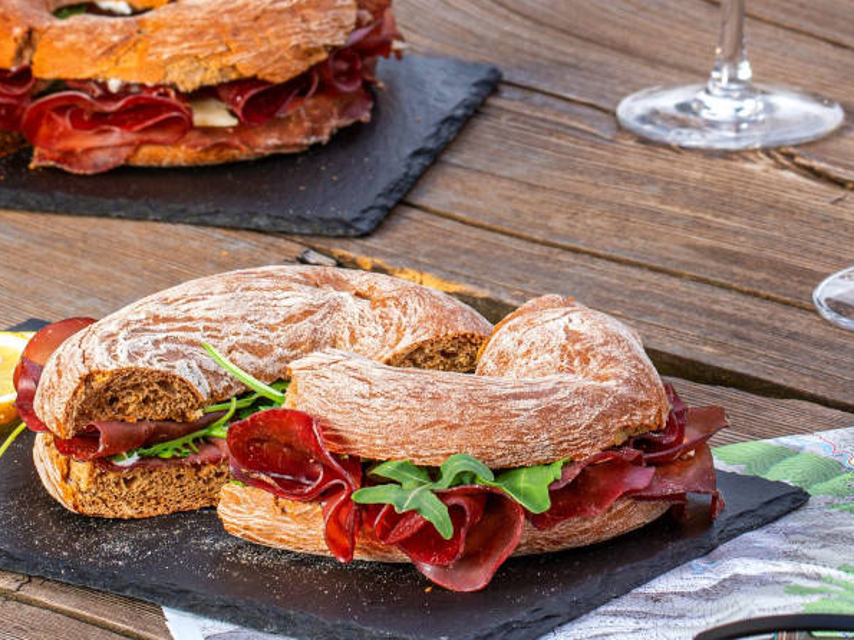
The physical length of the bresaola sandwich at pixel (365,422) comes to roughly 190 mm.
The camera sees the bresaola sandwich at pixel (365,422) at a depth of 840 mm.
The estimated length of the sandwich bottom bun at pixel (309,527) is 169 mm.
